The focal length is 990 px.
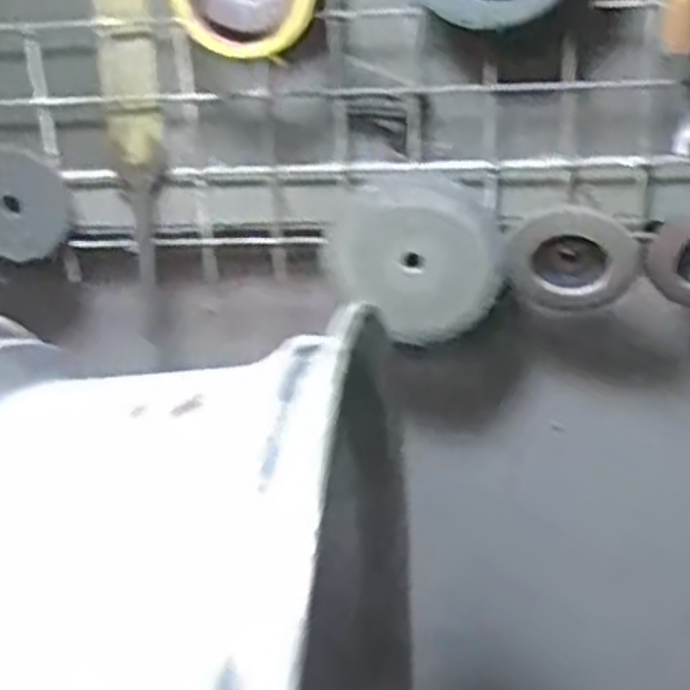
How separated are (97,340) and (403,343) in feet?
0.846

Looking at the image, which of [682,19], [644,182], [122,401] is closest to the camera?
[122,401]

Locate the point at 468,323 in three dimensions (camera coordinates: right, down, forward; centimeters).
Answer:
(9.4, -1.6, 75.3)

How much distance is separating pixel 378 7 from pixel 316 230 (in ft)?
0.546

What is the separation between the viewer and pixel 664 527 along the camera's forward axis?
89.8 cm

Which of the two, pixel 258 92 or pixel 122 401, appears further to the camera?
pixel 258 92

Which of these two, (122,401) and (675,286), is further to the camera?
(675,286)

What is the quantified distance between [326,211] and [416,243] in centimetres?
7.1

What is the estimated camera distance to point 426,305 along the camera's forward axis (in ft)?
2.427

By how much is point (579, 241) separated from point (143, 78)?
13.39 inches

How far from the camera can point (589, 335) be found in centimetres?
82.2

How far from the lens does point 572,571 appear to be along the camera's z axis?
3.012 feet

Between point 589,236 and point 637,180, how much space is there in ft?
0.179

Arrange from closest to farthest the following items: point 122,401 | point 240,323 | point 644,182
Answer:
point 122,401 → point 644,182 → point 240,323

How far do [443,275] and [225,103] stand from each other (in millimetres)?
204

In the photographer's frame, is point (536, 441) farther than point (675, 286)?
Yes

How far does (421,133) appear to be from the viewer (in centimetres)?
70.9

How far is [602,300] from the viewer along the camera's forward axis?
0.723 m

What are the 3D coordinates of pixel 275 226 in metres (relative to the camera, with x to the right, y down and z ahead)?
(-0.052, -0.088, 0.744)

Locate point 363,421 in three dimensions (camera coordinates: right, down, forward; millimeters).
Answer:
(12, 50, 660)

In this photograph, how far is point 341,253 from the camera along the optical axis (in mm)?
739

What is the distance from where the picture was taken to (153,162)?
29.33 inches

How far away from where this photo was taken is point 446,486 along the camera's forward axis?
34.59 inches
